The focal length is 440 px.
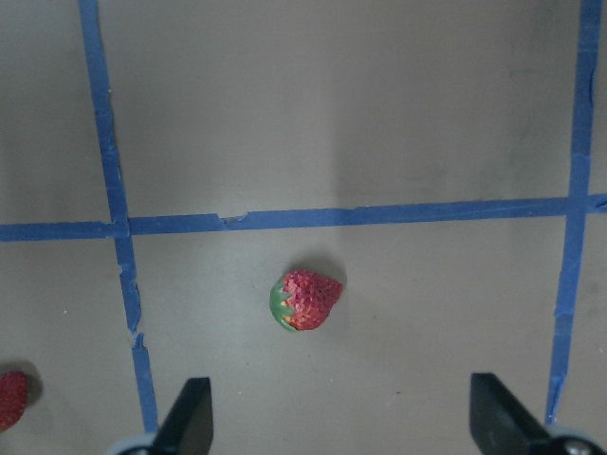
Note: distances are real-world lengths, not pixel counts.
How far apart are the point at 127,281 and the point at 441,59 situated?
0.670ft

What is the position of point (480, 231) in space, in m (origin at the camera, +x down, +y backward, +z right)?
(0.001, -0.235, 0.094)

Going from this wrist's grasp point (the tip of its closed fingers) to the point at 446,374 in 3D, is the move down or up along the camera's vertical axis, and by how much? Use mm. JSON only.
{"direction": "down", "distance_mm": 27}

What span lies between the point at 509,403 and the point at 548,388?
6.47 inches

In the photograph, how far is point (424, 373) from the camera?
10.11 inches

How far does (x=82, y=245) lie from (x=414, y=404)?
0.696ft

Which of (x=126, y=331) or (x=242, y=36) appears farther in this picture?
(x=126, y=331)

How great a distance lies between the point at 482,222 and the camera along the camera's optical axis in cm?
23.4

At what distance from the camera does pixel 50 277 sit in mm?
250

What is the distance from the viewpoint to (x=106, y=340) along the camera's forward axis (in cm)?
25.8

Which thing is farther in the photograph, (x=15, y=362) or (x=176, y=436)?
(x=15, y=362)

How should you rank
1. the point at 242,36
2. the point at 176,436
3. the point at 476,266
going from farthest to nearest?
the point at 476,266 > the point at 242,36 > the point at 176,436

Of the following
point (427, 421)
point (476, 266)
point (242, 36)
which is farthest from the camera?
point (427, 421)

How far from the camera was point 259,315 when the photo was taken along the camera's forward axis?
0.824 feet

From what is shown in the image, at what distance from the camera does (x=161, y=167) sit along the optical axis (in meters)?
0.233

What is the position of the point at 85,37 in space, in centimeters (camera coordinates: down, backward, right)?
(-9.6, -21.9, -10.9)

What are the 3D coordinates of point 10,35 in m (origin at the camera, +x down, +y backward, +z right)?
(-0.097, -0.219, -0.148)

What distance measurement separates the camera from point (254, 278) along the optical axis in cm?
24.6

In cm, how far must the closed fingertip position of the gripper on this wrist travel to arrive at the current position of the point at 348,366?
10.0

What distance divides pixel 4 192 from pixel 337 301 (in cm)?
19.2

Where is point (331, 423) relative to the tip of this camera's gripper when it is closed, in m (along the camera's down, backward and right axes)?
(0.060, -0.106, 0.004)

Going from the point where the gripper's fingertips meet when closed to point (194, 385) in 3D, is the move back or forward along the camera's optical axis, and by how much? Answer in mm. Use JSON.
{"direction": "back", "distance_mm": 21}

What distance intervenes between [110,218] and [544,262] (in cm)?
23.7

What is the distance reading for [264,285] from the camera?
247 mm

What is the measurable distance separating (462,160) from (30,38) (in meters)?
0.227

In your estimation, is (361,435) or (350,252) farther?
(361,435)

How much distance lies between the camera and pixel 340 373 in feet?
0.848
